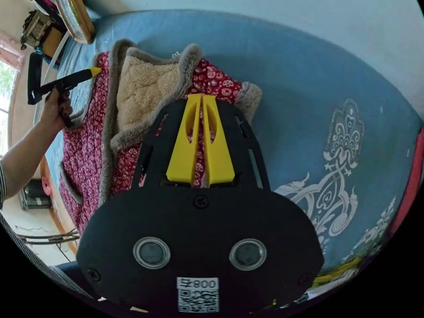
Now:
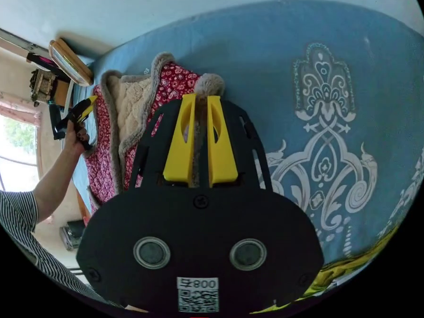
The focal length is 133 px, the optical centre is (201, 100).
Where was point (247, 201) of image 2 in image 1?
on the gripper
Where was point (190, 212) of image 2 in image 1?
on the gripper
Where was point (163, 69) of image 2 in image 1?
moved
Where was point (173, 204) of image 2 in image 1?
on the gripper
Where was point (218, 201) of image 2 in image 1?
on the gripper
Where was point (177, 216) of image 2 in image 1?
on the gripper
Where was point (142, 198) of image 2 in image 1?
on the gripper
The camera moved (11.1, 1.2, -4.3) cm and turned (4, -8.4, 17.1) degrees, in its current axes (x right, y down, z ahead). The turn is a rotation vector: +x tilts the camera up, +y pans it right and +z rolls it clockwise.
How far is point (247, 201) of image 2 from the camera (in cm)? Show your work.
Match in image 1: it moves with the camera, so can't triangulate
Depth by eye ≈ 4.4 cm
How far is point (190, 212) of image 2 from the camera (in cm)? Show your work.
Match in image 1: it moves with the camera, so can't triangulate
Depth by eye ≈ 4.1 cm
